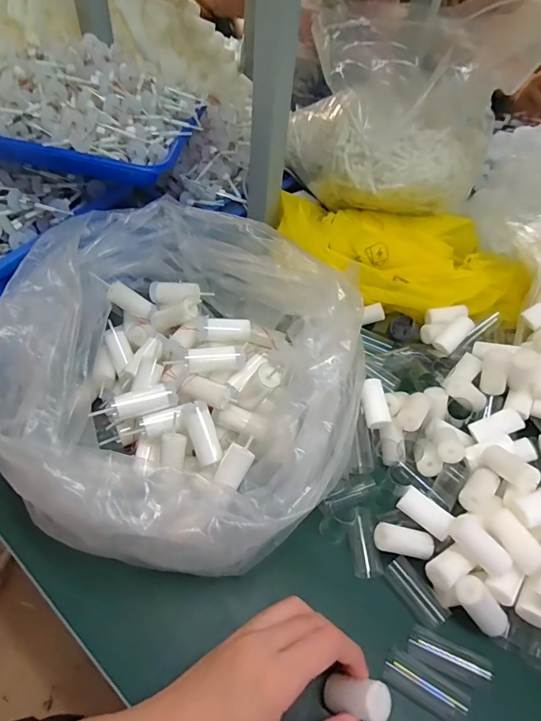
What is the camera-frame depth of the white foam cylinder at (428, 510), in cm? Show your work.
Opposite edges: (401, 496), (449, 534)
Real size across the line of sight ~ 4.7 cm
Apparent size = sqrt((449 - 401)**2 + (534 - 496)**2) = 61 px
Focal length ~ 440 px
Distance = focal length * real size / apparent size = 440 * 4.7 / 61 = 33.9 cm
